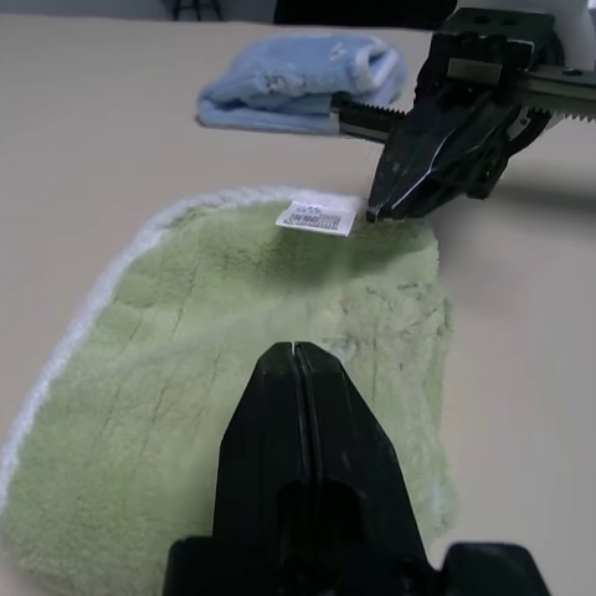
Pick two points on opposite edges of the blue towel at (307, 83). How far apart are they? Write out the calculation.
True size ≈ 17.0 cm
Edge pixels: (211, 83), (404, 83)
Size in pixels = 404 - 211 = 193 px
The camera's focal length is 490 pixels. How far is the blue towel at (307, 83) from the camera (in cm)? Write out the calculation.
Depth = focal length × true size / size in pixels = 490 × 17.0 / 193 = 43.2 cm
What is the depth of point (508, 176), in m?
0.343
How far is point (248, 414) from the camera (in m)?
0.106
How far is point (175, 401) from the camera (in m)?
0.174
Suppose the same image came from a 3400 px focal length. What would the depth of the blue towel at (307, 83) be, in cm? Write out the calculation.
Depth = focal length × true size / size in pixels = 3400 × 17.0 / 193 = 299.5 cm
